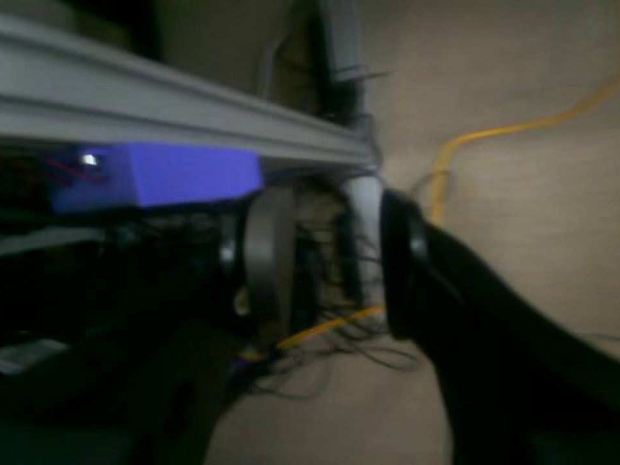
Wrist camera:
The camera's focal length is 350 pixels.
Operator: Where in the image can you see the blue box? Answer in JSON.
Robot: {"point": [159, 174]}
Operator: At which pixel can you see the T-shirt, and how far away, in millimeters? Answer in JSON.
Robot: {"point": null, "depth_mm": null}
Operator: Find the distance between point x=394, y=347 and the camera. Answer in millimeters. Answer in JSON.
Robot: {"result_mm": 851}
Operator: Who's closer to the camera, point x=266, y=400 or point x=281, y=62? Answer in JSON.
Robot: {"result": "point x=281, y=62"}
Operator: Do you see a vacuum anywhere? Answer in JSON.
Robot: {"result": false}
